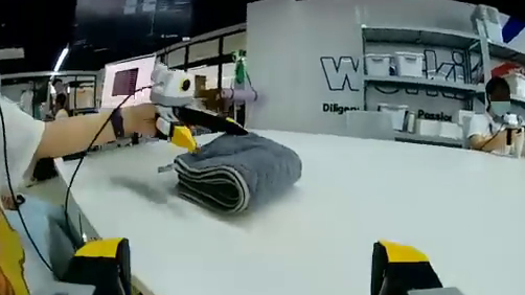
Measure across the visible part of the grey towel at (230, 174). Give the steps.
Physical span ~ 19.7 cm
Edge pixels: (184, 197), (285, 147)
Span in pixels = sqrt((285 - 184)**2 + (197 - 147)**2) = 113 px
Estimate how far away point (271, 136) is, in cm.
115.2
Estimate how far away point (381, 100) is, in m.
2.379
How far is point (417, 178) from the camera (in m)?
0.421
